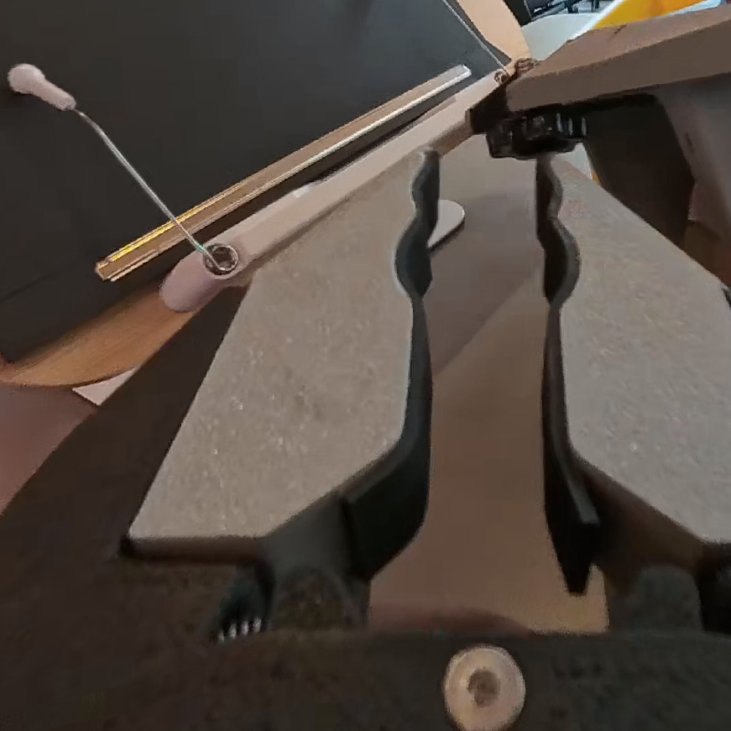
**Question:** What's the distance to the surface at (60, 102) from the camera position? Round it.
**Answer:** 0.23 metres or so.

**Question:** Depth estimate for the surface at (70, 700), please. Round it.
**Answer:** It's about 0.06 metres away.

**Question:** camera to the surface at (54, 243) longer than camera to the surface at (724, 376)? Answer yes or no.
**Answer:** Yes

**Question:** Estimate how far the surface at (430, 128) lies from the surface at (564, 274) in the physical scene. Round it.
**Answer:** I'd say 0.23 metres.

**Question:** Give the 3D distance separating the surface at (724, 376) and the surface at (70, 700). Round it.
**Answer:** Looks like 0.07 metres.

